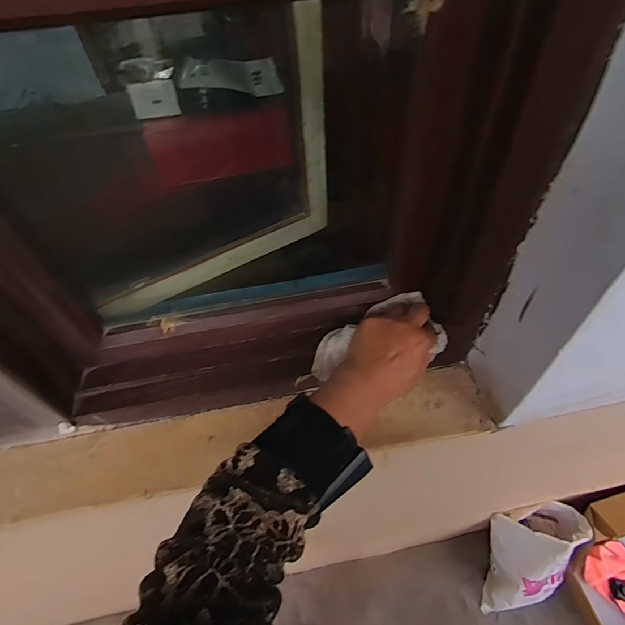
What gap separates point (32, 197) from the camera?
0.77 m

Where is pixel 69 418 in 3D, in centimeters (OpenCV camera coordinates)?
(-28.3, 12.4, 46.4)

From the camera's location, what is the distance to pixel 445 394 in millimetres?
497

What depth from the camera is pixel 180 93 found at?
894mm

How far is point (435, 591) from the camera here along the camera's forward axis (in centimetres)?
110.3

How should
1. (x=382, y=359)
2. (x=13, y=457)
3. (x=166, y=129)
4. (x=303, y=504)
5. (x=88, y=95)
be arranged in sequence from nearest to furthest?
(x=303, y=504), (x=382, y=359), (x=13, y=457), (x=166, y=129), (x=88, y=95)

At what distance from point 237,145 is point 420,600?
1.34 metres

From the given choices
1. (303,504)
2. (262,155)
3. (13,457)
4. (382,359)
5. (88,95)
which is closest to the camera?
(303,504)

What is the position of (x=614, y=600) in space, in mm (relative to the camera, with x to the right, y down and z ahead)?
(828, 789, 1044)

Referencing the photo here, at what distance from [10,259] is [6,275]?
0.02 metres

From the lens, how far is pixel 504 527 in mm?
976

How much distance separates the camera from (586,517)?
3.152 ft

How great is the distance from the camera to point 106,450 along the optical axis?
477 mm

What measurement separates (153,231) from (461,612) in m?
1.30

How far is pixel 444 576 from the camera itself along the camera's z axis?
1104mm

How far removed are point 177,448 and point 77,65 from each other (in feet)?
7.80

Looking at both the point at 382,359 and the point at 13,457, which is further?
the point at 13,457

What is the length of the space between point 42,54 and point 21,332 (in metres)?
2.21

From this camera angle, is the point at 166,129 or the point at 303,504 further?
the point at 166,129

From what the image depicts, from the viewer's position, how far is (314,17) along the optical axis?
1.355 feet

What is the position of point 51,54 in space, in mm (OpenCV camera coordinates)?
(-1273, -1258, 1948)

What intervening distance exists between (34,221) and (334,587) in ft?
4.07
